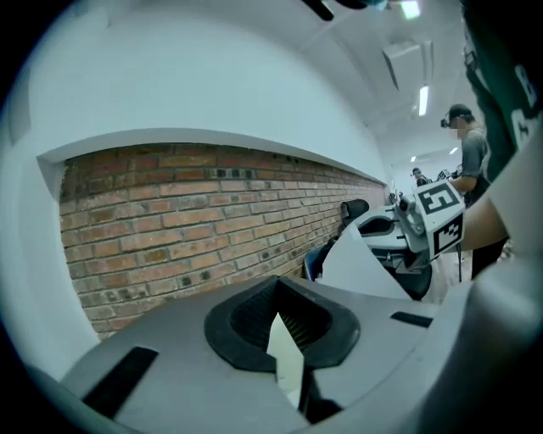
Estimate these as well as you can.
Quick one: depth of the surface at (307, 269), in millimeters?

About 732 mm

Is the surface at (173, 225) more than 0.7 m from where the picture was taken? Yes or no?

No

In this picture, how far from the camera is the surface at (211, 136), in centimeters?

About 40.4 cm

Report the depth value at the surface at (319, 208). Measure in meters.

About 0.931 m

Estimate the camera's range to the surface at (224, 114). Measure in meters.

About 0.391 m

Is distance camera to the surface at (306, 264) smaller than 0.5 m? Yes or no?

No

